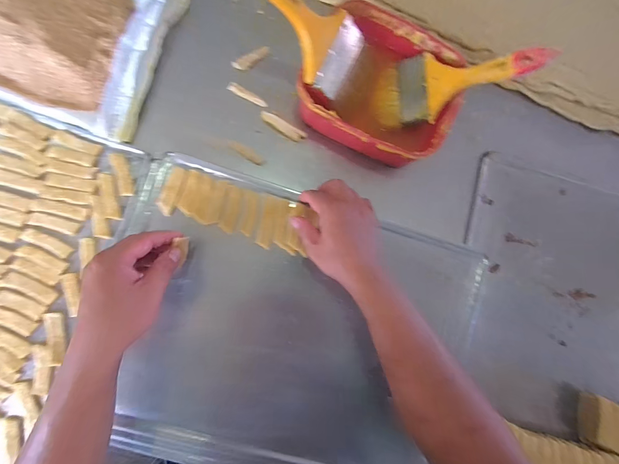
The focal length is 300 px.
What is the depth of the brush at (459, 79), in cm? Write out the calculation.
Edges: (398, 65), (554, 57)
Real size across the line of sight ≈ 19.5 cm
Size in the image = √((554 - 398)² + (65 - 57)²) = 156 px
Distance = focal length · real size / size in the image = 300 · 19.5 / 156 = 37.5 cm
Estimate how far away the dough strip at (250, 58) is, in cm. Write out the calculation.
Edges: (233, 67), (269, 48)
Real size across the line of sight ≈ 5.9 cm
Size in the image = √((269 - 233)² + (67 - 48)²) = 41 px
Distance = focal length · real size / size in the image = 300 · 5.9 / 41 = 43.2 cm
